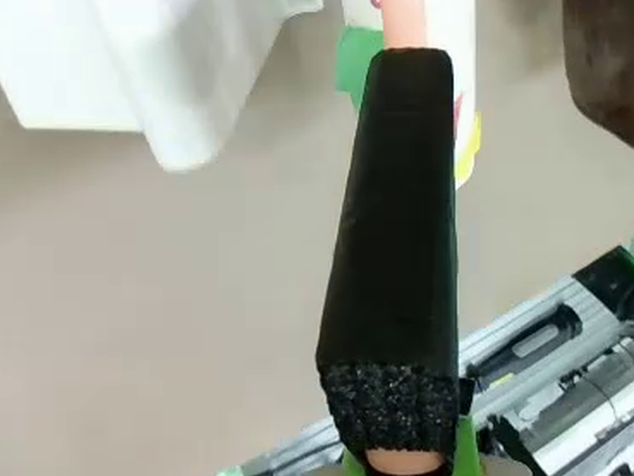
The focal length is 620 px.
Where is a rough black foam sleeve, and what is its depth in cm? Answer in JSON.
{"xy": [387, 342], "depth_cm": 8.4}
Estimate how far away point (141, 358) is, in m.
0.36
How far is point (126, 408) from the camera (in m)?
0.38
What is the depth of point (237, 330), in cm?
38.7
